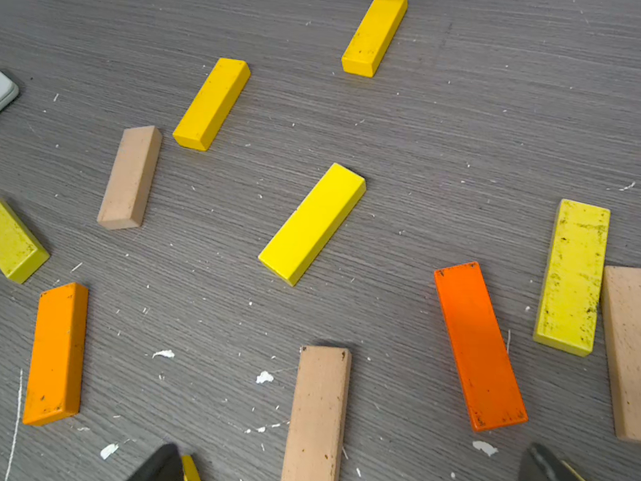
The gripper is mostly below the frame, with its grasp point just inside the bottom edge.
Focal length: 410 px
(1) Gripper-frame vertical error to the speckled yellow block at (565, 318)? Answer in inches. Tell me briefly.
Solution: Go 2.3 in down.
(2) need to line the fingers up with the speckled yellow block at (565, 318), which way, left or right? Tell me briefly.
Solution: For the speckled yellow block at (565, 318), it's right.
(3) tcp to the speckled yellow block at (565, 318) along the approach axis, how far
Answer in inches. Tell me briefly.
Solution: About 5.0 in.
